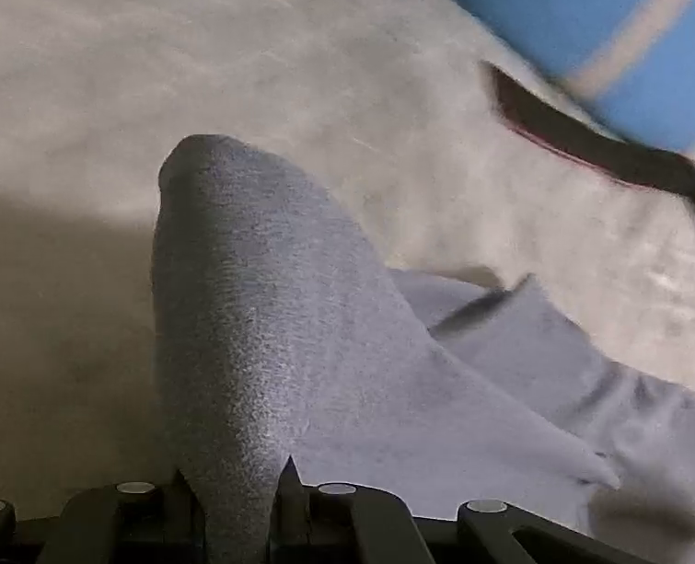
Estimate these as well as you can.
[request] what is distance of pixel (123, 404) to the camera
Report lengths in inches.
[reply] Approximately 8.4 inches
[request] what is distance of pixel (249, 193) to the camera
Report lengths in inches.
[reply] Approximately 4.8 inches
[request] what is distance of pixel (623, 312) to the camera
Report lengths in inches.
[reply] Approximately 21.3 inches
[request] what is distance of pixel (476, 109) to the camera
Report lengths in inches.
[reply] Approximately 19.4 inches
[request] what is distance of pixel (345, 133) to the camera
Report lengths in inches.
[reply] Approximately 14.5 inches
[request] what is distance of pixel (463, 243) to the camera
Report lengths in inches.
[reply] Approximately 15.2 inches
